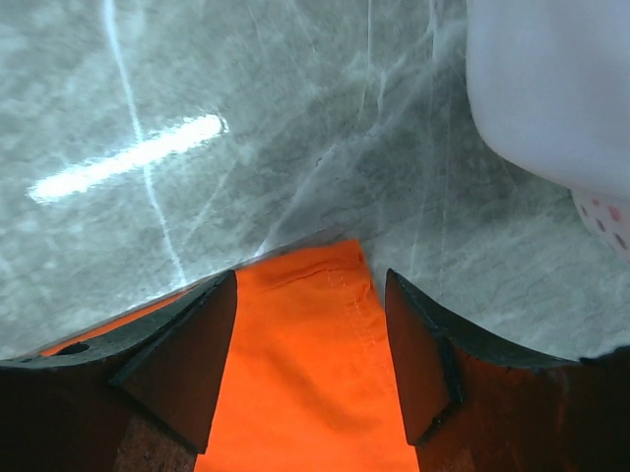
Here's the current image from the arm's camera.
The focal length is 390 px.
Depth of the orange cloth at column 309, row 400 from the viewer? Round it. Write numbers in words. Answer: Twenty centimetres.
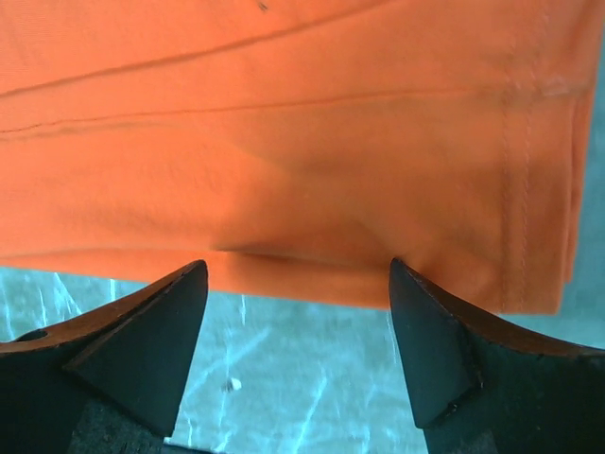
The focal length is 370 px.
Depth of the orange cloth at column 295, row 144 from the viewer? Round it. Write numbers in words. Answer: Fourteen centimetres.
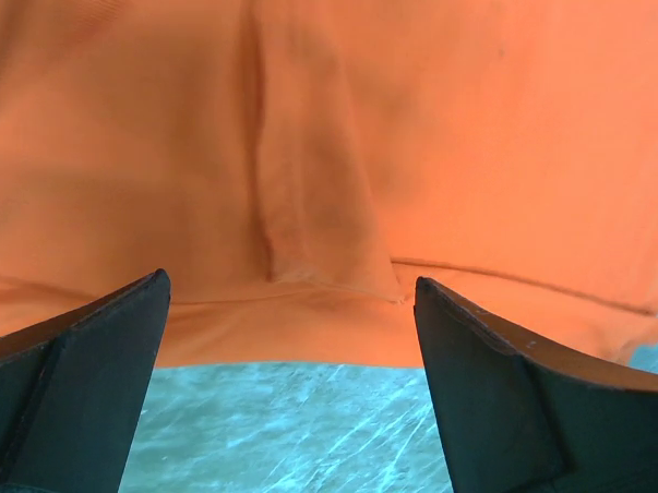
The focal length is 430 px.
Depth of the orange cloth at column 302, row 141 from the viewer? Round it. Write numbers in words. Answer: Eighteen centimetres.
